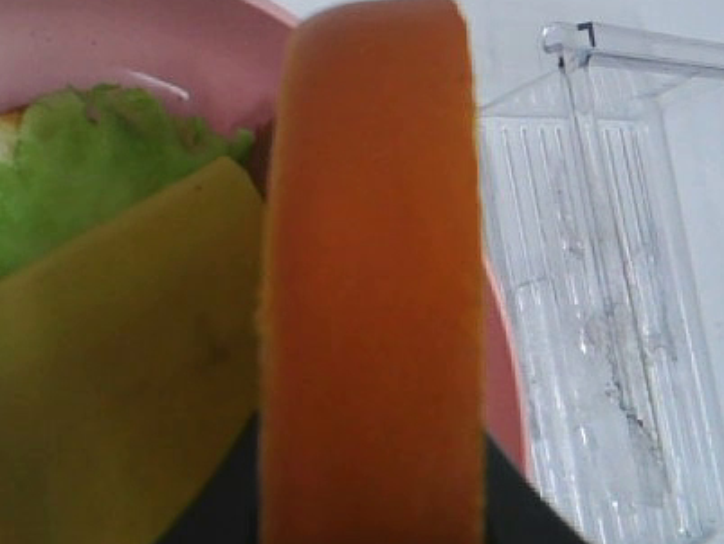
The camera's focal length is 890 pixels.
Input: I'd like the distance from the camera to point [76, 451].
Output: It's roughly 6.1 inches from the lens.
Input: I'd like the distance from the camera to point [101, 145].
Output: It's roughly 6.7 inches from the lens.
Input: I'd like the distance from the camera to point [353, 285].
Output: It's roughly 2.9 inches from the lens.
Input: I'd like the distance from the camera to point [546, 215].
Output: It's roughly 12.8 inches from the lens.
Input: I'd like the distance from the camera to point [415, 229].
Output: It's roughly 3.0 inches from the lens.
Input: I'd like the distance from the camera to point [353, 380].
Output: It's roughly 2.9 inches from the lens.
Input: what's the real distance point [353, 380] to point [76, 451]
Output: ~3.8 inches
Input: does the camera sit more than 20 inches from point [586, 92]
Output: Nope
